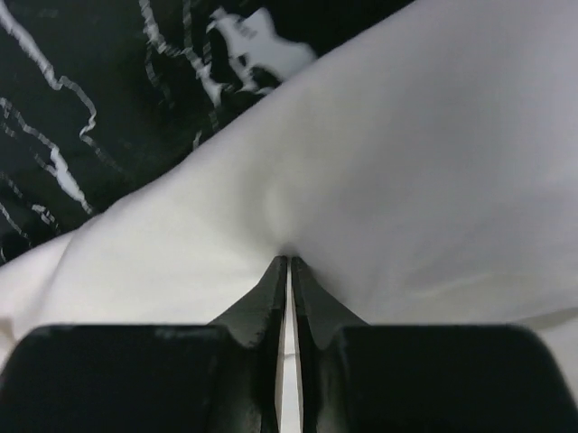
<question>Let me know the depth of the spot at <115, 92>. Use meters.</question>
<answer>0.141</answer>
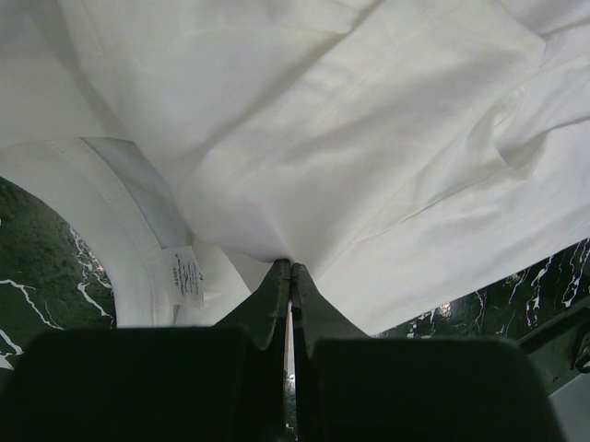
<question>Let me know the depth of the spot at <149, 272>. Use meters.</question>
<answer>0.181</answer>
